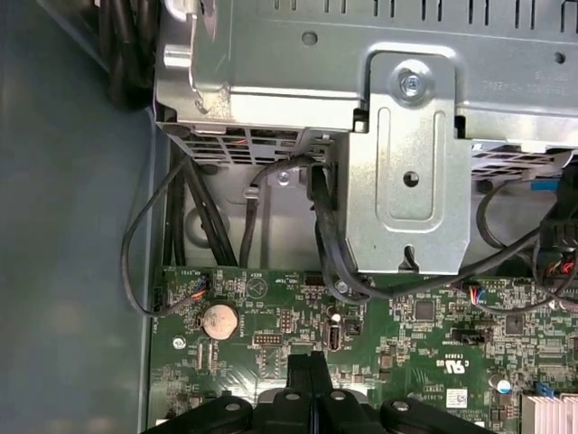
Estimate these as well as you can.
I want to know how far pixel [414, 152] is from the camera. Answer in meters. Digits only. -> 0.135
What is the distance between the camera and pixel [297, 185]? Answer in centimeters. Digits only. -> 22.8
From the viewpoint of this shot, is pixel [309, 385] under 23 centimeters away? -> Yes.
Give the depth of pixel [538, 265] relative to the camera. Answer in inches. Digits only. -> 8.7
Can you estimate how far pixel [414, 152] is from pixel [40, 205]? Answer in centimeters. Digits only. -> 12.4
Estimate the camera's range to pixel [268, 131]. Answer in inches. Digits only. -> 5.6
